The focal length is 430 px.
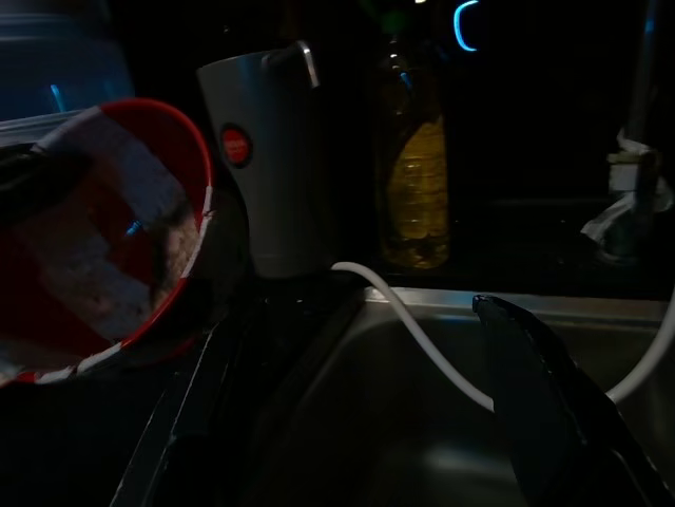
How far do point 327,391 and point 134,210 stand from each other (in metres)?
0.217

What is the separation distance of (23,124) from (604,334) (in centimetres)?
62.8

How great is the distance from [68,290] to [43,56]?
0.374 meters

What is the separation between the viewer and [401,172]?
0.465 m

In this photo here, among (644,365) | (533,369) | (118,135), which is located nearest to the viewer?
(533,369)

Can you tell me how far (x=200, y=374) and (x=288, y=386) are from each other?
288 millimetres

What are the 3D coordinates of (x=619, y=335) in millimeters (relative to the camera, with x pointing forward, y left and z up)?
(379, -253, -80)

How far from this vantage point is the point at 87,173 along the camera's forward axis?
0.262 metres

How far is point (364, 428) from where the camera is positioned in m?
0.436

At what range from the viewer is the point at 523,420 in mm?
81

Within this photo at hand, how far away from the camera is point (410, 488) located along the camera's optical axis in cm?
44.5

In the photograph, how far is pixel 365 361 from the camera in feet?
1.381

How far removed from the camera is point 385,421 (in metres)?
0.449

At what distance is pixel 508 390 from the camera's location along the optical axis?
8.9 centimetres

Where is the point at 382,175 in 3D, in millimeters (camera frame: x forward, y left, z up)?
(479, -50, 78)

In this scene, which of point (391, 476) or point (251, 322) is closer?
point (251, 322)

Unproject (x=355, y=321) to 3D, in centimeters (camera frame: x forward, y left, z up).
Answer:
(45.1, -1.9, -8.0)

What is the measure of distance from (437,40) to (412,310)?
0.939 ft

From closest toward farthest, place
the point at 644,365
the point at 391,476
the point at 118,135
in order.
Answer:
the point at 118,135, the point at 644,365, the point at 391,476

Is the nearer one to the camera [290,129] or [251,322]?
[251,322]

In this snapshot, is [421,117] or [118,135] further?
[421,117]

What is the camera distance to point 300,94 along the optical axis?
0.429m

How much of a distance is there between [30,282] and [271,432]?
7.42 inches
